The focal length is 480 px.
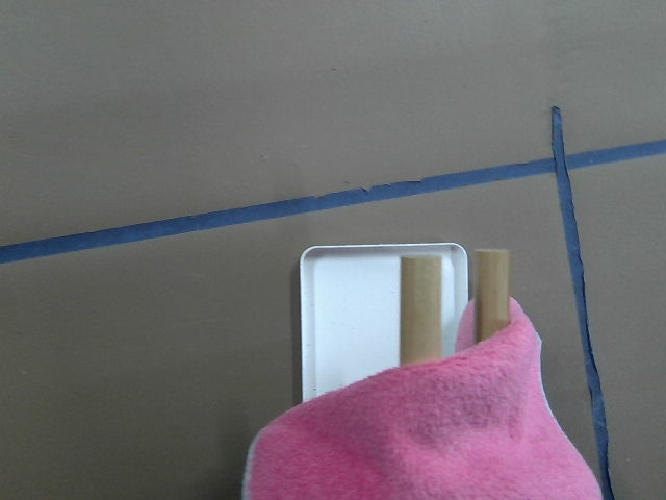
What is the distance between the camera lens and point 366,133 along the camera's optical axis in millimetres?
308

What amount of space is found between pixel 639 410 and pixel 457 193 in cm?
20.2

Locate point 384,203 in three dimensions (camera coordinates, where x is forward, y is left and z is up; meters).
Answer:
(0.310, -0.033, 0.032)

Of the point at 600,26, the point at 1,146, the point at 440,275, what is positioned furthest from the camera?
the point at 600,26

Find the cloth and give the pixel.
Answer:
(416, 436)

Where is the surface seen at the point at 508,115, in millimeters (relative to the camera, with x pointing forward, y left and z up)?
(320, -116, 91)

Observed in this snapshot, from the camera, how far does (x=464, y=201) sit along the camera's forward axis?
31.7cm

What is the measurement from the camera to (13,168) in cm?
28.0

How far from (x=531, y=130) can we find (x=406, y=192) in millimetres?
95

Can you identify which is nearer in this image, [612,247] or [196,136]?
[196,136]

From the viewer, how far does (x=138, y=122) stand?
0.949 feet

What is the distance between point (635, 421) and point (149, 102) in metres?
0.386

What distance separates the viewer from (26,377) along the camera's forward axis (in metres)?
0.283

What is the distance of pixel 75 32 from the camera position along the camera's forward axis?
284 mm

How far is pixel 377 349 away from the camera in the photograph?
1.015ft

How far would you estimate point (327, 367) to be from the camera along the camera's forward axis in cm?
30.5

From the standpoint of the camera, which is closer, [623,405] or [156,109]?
[156,109]

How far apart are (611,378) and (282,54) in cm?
30.9
